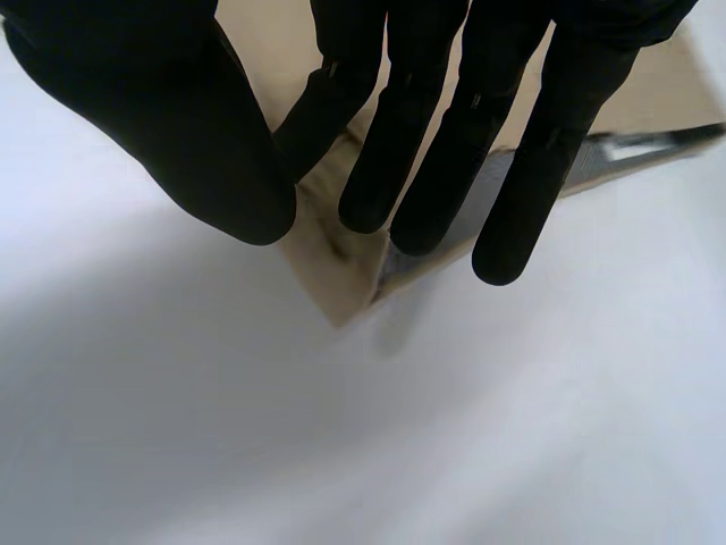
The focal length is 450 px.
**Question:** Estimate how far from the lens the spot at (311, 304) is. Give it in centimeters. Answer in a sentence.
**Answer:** The z-distance from the camera to the spot at (311, 304) is 20.1 cm.

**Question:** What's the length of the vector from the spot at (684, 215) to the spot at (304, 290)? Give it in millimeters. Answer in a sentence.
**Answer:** The estimated distance from the spot at (304, 290) to the spot at (684, 215) is 273 mm.

